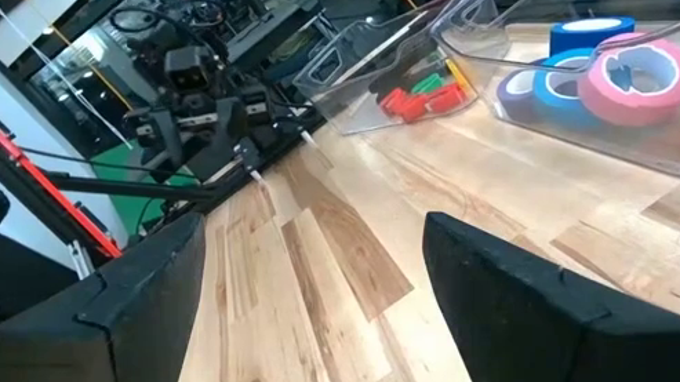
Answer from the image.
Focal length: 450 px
### tcp to the tape rolls @ (x=620, y=58) along the approach axis, how far
Approximately 21.7 cm.

### what's the side-to-side gap from the fingers to the tape rolls @ (x=620, y=58)
Right by 22.6 cm.

